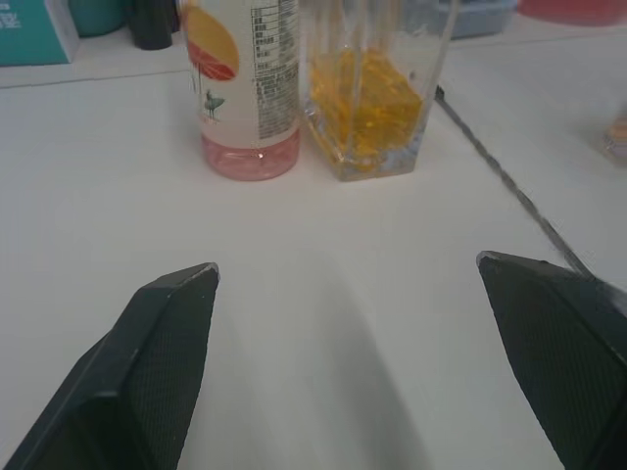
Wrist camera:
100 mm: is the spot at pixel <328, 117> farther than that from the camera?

Yes

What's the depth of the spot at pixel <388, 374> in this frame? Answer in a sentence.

The distance between the lens and the spot at pixel <388, 374> is 154 mm.

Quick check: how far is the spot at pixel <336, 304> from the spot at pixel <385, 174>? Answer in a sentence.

The direct distance between the spot at pixel <336, 304> and the spot at pixel <385, 174> works out to 104 mm.

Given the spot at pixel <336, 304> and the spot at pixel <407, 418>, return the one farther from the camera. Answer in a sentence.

In this photo, of the spot at pixel <336, 304> and the spot at pixel <407, 418>, the more distant one is the spot at pixel <336, 304>.

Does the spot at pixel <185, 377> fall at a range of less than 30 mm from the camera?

No

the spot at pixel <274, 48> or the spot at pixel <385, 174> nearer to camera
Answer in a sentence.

Checking the spot at pixel <274, 48> against the spot at pixel <385, 174>, the one with less depth is the spot at pixel <274, 48>.

